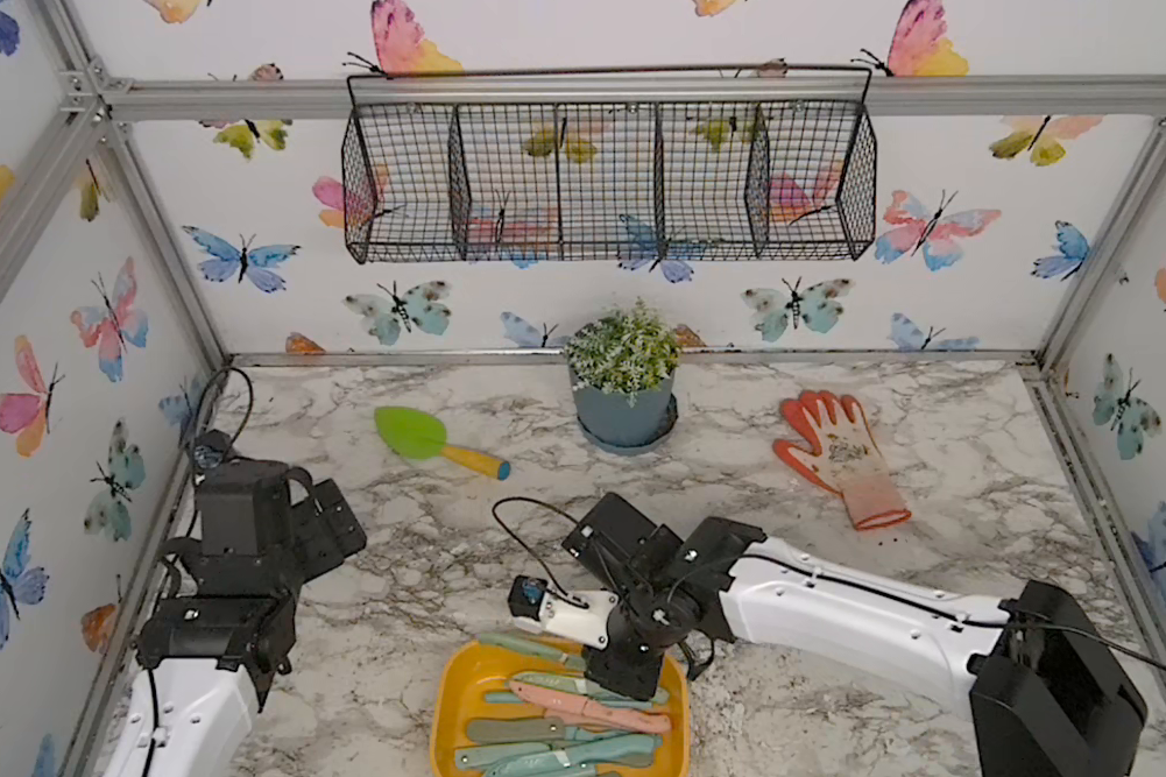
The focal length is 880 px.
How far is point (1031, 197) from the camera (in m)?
1.059
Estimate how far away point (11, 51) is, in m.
0.855
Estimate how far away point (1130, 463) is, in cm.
111.0
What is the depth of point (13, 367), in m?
0.872
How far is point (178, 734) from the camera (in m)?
0.494
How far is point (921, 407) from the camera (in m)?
1.178
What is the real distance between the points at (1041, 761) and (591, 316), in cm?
74.1
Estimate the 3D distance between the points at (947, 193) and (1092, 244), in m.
0.211
